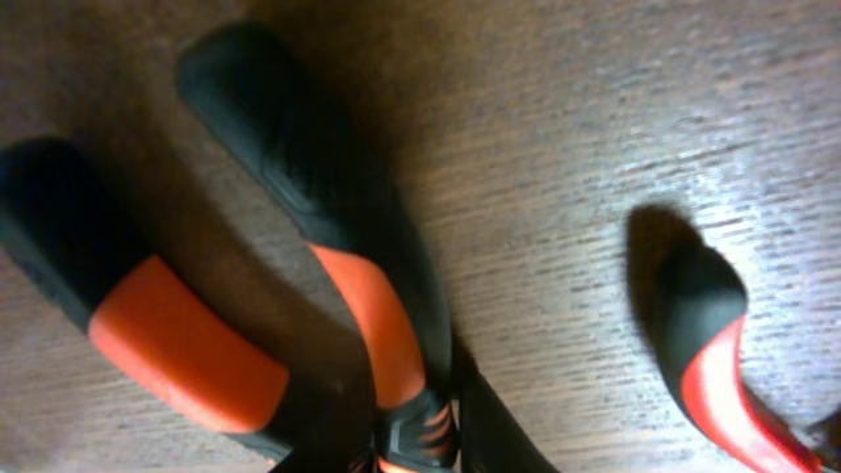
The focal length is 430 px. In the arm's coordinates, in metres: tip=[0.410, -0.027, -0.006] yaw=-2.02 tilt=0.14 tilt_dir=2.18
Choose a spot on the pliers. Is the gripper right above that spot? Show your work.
Pliers: at (80, 250)
Going straight down, the gripper lands at: (415, 392)
Gap right in the picture ≈ -0.055 m
Gap up in the picture ≈ 0.041 m
Picture right, in the arm's axes = (cos(yaw), sin(yaw)) = (cos(-2.02), sin(-2.02)) = (-0.434, -0.901)
Picture up, in the arm's axes = (-sin(yaw), cos(yaw)) = (0.901, -0.434)
Move = gap right * picture right + gap up * picture up = -0.055 * (-0.434, -0.901) + 0.041 * (0.901, -0.434) = (0.061, 0.032) m
Target = tip + move = (0.410, -0.027) + (0.061, 0.032) = (0.471, 0.005) m
Distance to move = sqrt(0.061^2 + 0.032^2) = 0.069 m
Lined up (within 0.02 m)? 0.069 >= 0.02, so no
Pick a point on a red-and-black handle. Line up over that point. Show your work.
Red-and-black handle: at (702, 291)
Going straight down, the gripper lands at: (415, 392)
Gap right in the picture ≈ 0.045 m
Gap up in the picture ≈ 0.038 m
Picture right, in the arm's axes = (cos(yaw), sin(yaw)) = (cos(-2.02), sin(-2.02)) = (-0.434, -0.901)
Picture up, in the arm's axes = (-sin(yaw), cos(yaw)) = (0.901, -0.434)
Move = gap right * picture right + gap up * picture up = 0.045 * (-0.434, -0.901) + 0.038 * (0.901, -0.434) = (0.015, -0.057) m
Target = tip + move = (0.410, -0.027) + (0.015, -0.057) = (0.425, -0.084) m
Distance to move = sqrt(0.015^2 + (-0.057)^2) = 0.059 m
Lined up to begin with (within 0.02 m)? 0.059 >= 0.02, so no
